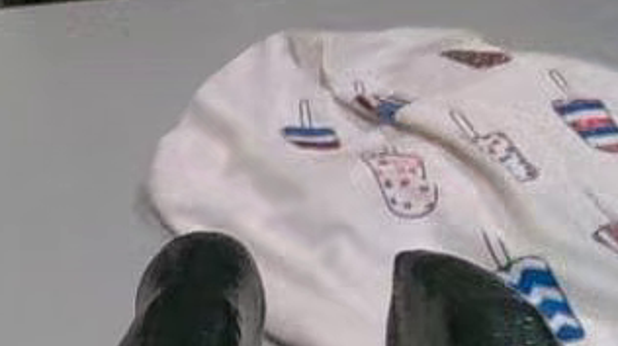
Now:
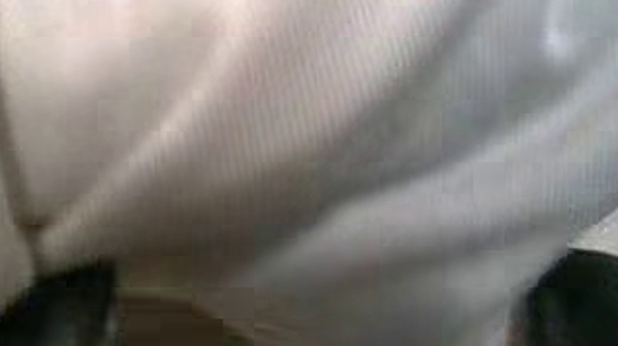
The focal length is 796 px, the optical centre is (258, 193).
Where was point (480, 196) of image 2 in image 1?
out of view
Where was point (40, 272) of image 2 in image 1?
out of view
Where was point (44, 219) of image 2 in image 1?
out of view
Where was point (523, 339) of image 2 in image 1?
out of view
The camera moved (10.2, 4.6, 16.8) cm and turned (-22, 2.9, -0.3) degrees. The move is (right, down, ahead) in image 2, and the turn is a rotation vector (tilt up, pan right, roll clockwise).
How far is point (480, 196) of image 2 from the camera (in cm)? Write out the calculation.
Same point in image 1: out of view, so can't triangulate
Depth: about 8.4 cm
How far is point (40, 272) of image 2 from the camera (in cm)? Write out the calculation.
Same point in image 1: out of view, so can't triangulate
Depth: about 7.8 cm
